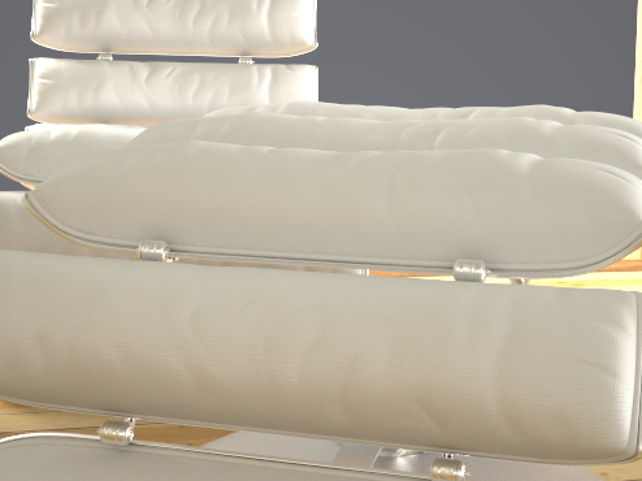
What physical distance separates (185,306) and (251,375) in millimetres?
77

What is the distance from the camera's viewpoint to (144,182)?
3.38ft

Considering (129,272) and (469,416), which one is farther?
(129,272)

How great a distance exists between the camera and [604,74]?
3143mm

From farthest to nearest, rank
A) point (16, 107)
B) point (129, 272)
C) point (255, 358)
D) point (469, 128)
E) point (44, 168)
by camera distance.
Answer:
1. point (16, 107)
2. point (44, 168)
3. point (469, 128)
4. point (129, 272)
5. point (255, 358)

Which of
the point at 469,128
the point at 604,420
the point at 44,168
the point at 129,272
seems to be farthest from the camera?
the point at 44,168

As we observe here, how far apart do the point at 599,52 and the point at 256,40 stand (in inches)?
48.3

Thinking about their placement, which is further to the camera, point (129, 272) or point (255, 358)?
point (129, 272)

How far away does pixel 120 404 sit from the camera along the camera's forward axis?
3.09ft

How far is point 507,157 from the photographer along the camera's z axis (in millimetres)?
963

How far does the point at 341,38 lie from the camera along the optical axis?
2.91m

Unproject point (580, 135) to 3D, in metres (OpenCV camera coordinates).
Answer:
(0.24, -0.10, 1.09)

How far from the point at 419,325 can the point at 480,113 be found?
0.49 m

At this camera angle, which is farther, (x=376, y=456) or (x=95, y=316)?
(x=376, y=456)

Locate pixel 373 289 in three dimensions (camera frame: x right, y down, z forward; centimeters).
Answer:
(4, 4, 88)

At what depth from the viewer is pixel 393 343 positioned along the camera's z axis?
846 millimetres

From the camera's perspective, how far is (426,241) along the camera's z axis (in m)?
0.95

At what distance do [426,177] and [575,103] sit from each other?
2.27 metres

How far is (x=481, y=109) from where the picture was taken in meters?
1.28

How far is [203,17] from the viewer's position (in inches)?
89.1

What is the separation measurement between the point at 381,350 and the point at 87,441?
0.96ft

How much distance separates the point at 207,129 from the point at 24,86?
5.33 feet

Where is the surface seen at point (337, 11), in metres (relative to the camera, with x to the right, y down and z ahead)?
(0.04, -0.58, 2.90)
